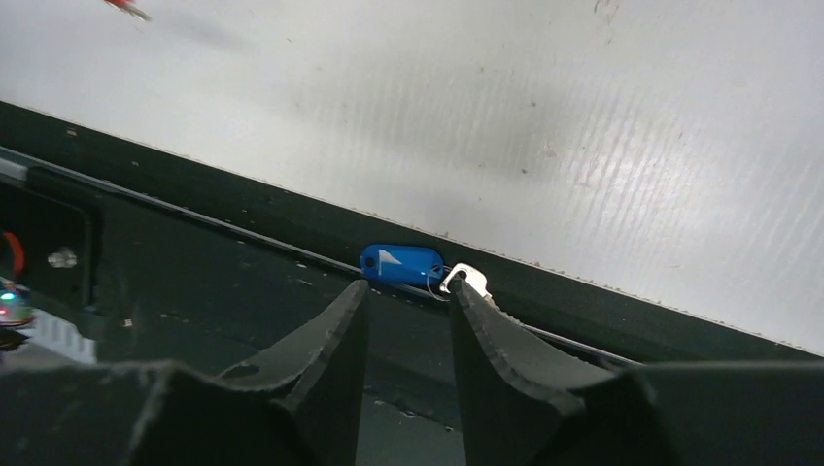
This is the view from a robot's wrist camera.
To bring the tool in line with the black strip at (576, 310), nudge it right.
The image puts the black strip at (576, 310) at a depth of 22 centimetres.
